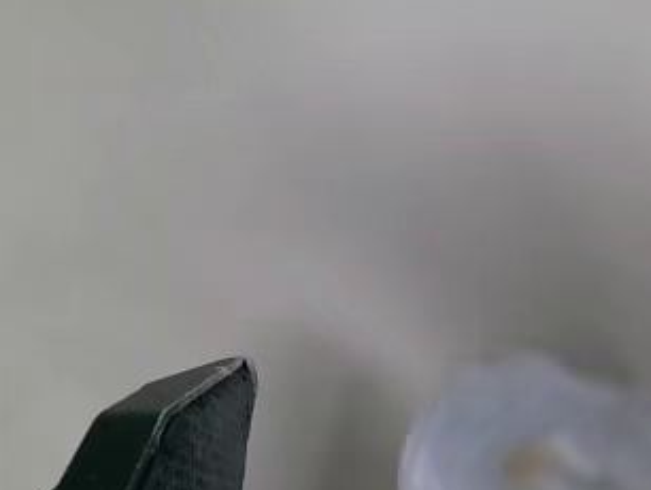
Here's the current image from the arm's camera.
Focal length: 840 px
does the spot at pixel x=115, y=427 sit closer to the lens than the spot at pixel x=439, y=427 does
(Y/N)

Y

does the spot at pixel x=479, y=484 sit closer to the lens than the spot at pixel x=432, y=275 does
(Y/N)

Y

does the spot at pixel x=613, y=454 sit closer to the lens than the spot at pixel x=390, y=318 does
(Y/N)

Y

Estimate the distance between the camera and the spot at pixel x=347, y=358. [inches]

5 inches

